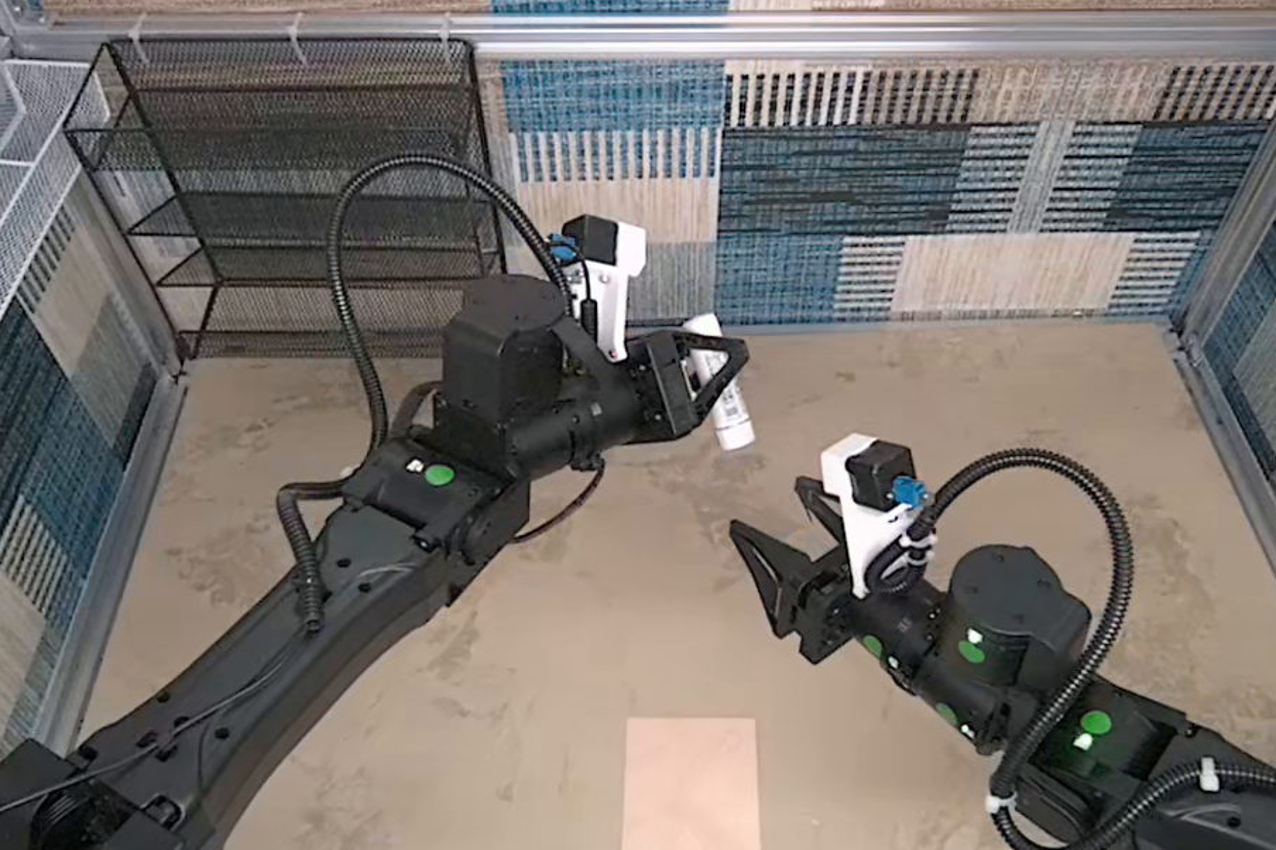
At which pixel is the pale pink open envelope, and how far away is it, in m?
(690, 823), 0.882 m
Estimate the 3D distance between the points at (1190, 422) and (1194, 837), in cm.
71.3
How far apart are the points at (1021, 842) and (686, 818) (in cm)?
36.5
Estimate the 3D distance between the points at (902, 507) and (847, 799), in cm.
38.5
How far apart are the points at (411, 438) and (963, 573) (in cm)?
31.2
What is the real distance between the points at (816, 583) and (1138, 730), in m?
0.192
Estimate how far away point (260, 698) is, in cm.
47.3
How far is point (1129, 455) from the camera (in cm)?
111.8
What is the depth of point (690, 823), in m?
0.882
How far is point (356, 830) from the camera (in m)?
0.878
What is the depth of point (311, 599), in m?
0.508
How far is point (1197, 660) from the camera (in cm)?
96.7
